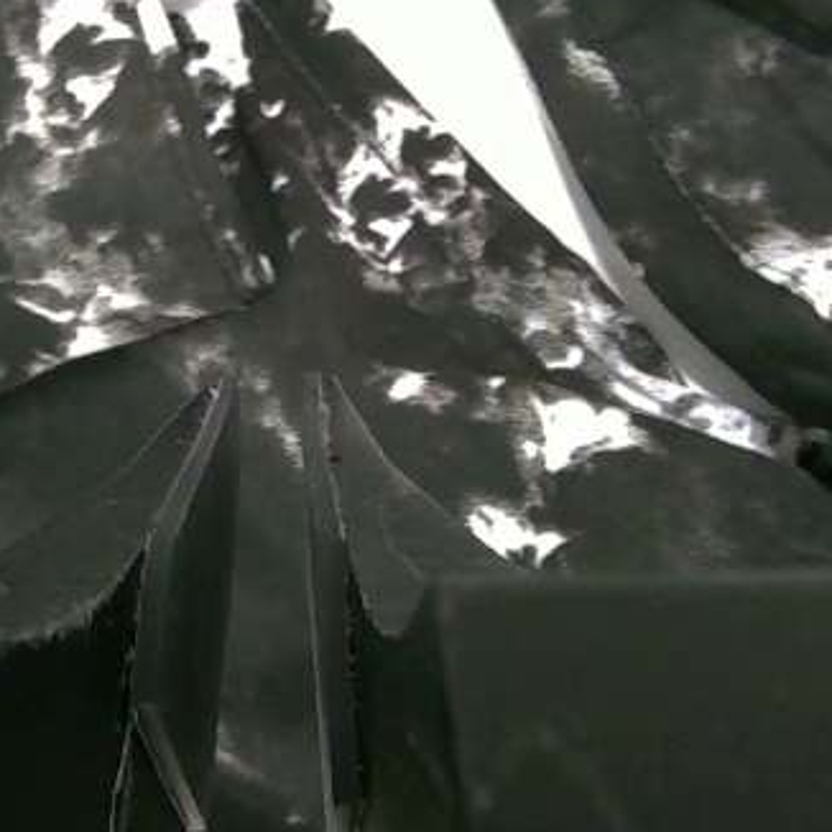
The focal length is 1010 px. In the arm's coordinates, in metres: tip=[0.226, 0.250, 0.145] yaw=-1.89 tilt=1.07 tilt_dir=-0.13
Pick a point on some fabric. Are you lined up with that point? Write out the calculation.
Fabric: at (31, 162)
Spot straight below the gripper: (387, 408)
Gap right in the picture: about -0.072 m
Gap up in the picture: about 0.055 m
Picture right, in the arm's axes = (cos(yaw), sin(yaw)) = (cos(-1.89), sin(-1.89)) = (-0.314, -0.949)
Picture up, in the arm's axes = (-sin(yaw), cos(yaw)) = (0.949, -0.314)
Move = gap right * picture right + gap up * picture up = -0.072 * (-0.314, -0.949) + 0.055 * (0.949, -0.314) = (0.075, 0.051) m
Target = tip + move = (0.226, 0.250) + (0.075, 0.051) = (0.301, 0.301) m
Length of the move = sqrt(0.075^2 + 0.051^2) = 0.091 m
Lined up (within 0.02 m)? 0.091 >= 0.02, so no
